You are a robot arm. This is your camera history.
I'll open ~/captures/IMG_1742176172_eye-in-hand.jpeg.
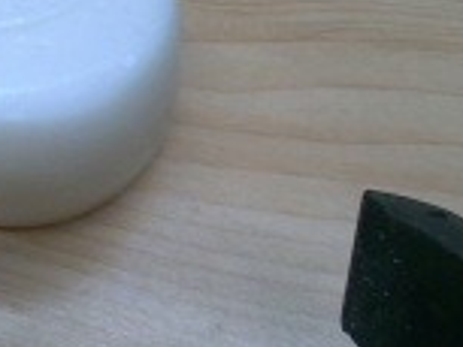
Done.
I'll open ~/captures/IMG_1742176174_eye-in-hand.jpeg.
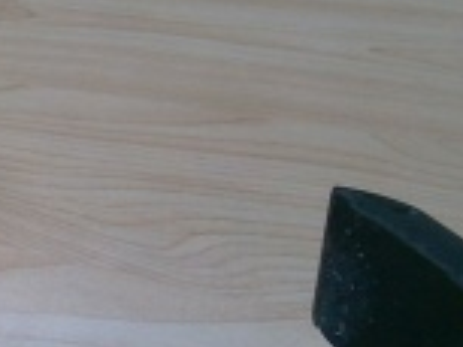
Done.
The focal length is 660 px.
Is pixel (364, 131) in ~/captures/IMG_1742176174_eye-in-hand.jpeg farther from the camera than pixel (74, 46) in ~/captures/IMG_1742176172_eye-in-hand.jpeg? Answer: yes
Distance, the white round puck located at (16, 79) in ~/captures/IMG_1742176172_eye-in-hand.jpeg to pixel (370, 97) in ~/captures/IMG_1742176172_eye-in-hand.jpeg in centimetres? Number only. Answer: 9.2
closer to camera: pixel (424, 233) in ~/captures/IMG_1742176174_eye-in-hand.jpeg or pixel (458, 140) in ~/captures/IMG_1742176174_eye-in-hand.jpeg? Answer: pixel (424, 233) in ~/captures/IMG_1742176174_eye-in-hand.jpeg
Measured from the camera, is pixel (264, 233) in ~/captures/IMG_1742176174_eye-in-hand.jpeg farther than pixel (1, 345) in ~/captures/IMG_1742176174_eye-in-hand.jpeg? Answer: yes
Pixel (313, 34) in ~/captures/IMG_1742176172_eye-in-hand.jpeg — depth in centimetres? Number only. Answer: 18.0
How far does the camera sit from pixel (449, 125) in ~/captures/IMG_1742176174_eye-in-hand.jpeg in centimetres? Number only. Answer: 30.1
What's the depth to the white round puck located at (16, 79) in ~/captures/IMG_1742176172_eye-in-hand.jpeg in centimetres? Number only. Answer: 10.7
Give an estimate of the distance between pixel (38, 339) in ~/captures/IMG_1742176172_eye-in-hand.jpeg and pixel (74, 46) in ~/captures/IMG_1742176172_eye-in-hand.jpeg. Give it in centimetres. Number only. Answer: 5.4
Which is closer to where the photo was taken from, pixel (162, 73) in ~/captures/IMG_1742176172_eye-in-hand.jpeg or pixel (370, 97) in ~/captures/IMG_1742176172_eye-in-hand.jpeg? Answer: pixel (162, 73) in ~/captures/IMG_1742176172_eye-in-hand.jpeg
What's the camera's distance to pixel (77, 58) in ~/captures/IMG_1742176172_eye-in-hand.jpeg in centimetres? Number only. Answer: 11.2
